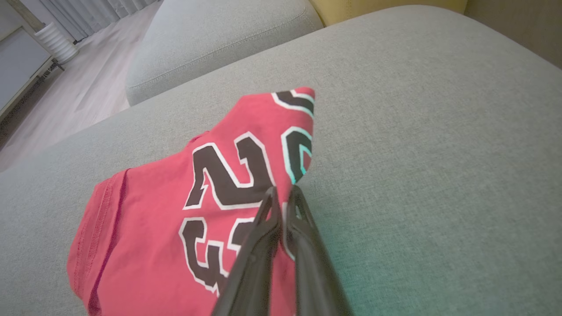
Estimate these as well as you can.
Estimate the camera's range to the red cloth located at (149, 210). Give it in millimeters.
Roughly 183 mm from the viewpoint.

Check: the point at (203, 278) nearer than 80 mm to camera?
No.

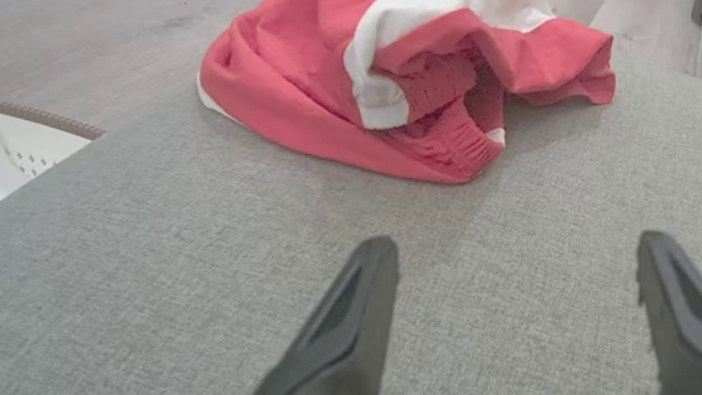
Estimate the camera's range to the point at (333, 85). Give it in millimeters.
Roughly 299 mm from the viewpoint.

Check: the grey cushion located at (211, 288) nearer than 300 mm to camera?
Yes.

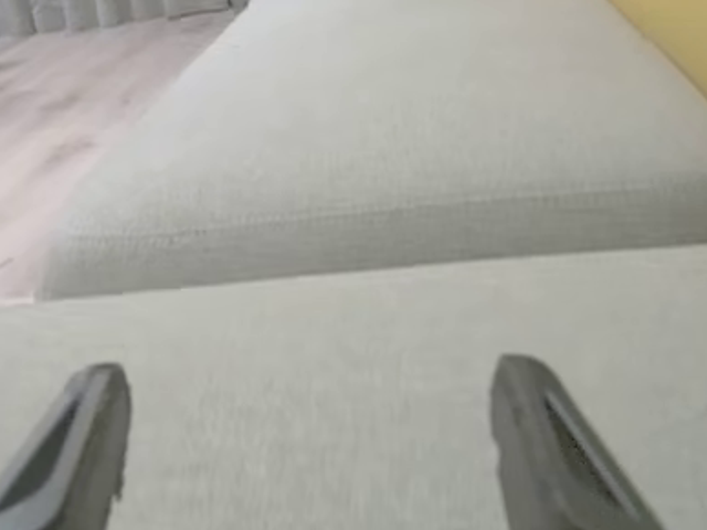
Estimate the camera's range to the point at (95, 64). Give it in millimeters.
Roughly 3139 mm from the viewpoint.

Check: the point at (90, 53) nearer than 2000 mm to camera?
No.

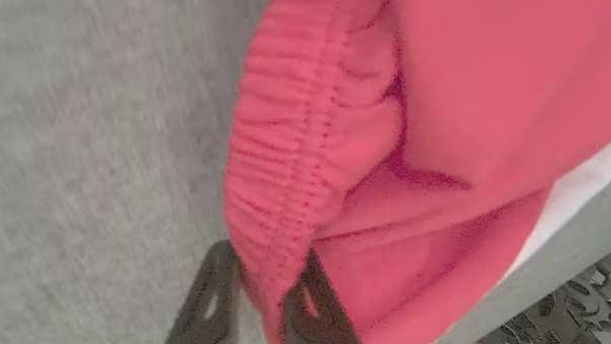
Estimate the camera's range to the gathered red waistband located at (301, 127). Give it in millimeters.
Roughly 86 mm from the viewpoint.

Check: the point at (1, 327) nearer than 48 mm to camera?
No.

